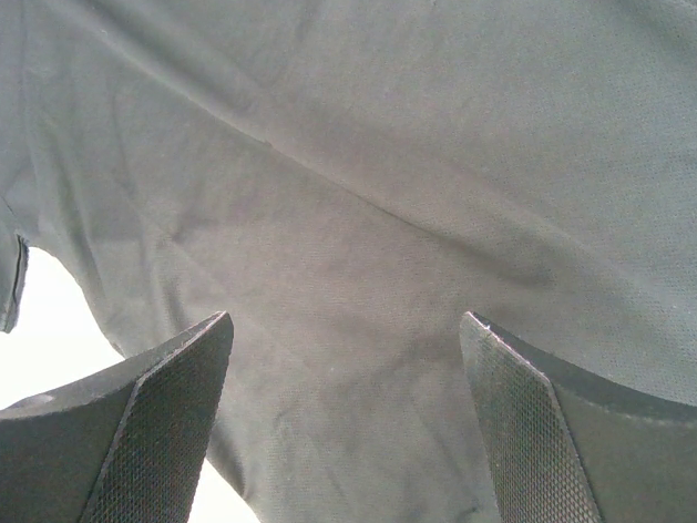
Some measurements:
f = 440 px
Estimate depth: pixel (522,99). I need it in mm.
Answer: 197 millimeters
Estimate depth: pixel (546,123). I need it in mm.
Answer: 194 millimeters
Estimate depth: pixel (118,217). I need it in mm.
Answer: 282 millimeters
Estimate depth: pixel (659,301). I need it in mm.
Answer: 180 millimeters
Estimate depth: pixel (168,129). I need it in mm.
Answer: 267 millimeters
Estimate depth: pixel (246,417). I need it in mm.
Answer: 251 millimeters
